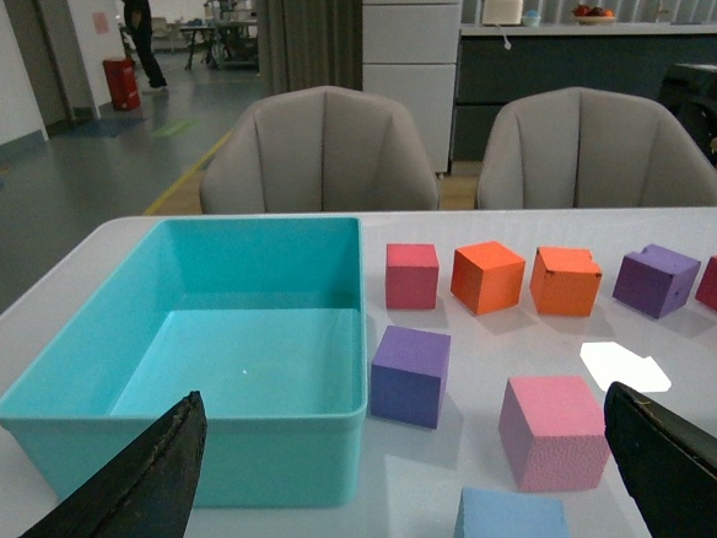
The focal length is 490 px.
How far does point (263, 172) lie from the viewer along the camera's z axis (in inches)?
40.83

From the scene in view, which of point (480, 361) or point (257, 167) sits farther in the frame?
point (257, 167)

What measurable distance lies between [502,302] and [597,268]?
0.355 ft

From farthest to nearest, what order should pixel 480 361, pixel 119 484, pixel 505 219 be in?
pixel 505 219
pixel 480 361
pixel 119 484

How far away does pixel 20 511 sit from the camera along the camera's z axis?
13.69 inches

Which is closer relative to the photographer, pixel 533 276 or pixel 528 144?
pixel 533 276

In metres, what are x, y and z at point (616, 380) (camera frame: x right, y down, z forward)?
(0.252, 0.109, 0.478)

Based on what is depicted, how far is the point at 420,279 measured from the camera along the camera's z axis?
1.829 ft

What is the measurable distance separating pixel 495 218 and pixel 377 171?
0.280m

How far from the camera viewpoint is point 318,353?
20.01 inches

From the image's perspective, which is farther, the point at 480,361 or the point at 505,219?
the point at 505,219

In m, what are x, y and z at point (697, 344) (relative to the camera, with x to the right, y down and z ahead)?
(0.364, 0.081, 0.527)

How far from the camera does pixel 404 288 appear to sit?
56.4 cm

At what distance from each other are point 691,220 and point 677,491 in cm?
89.8

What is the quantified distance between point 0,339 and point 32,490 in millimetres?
242

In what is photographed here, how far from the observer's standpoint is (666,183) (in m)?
0.955

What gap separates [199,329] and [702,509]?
0.523 metres

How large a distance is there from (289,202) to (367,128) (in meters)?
0.227

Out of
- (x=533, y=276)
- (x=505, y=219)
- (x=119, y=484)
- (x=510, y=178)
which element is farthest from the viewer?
(x=510, y=178)

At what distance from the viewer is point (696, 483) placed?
77 mm

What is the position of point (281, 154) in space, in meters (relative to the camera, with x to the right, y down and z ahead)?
(-0.161, -0.241, 1.035)

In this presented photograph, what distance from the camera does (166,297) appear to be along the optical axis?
1.843ft

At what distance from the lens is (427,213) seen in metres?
0.848
